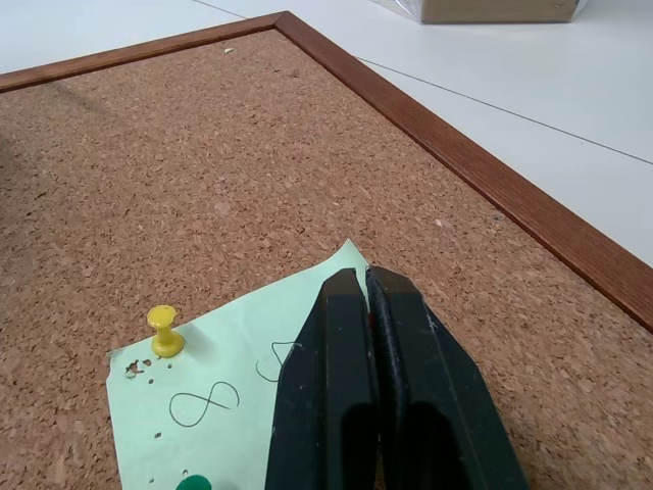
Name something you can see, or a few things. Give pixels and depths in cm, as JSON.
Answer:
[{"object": "green note", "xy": [219, 393], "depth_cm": 9.6}]

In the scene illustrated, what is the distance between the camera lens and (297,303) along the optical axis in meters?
0.11

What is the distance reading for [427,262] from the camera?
4.74 inches

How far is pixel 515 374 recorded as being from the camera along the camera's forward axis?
97 mm

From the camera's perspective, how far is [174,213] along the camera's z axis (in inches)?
5.43

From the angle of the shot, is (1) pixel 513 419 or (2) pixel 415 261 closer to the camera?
(1) pixel 513 419

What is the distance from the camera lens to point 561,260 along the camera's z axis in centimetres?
12.0

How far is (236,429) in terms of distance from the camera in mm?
90

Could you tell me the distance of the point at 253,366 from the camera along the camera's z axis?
0.10 m

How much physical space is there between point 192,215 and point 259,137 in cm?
5.0

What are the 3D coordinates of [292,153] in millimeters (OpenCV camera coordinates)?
(-11, -36, 159)

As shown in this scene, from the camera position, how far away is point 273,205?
0.457ft

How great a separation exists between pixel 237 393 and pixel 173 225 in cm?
6.5

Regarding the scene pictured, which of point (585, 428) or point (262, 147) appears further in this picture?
point (262, 147)

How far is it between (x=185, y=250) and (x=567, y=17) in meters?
0.29

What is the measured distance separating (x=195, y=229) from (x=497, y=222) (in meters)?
0.10

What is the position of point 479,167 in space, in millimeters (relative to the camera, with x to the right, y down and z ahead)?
(58, -29, 148)

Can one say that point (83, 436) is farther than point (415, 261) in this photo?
No
